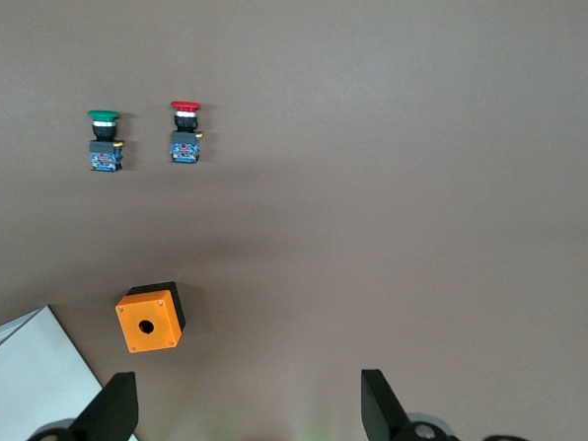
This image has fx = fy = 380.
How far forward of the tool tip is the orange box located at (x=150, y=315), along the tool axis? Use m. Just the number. 0.369
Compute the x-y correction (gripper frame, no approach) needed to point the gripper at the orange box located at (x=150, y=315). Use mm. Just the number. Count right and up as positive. (-161, -92)
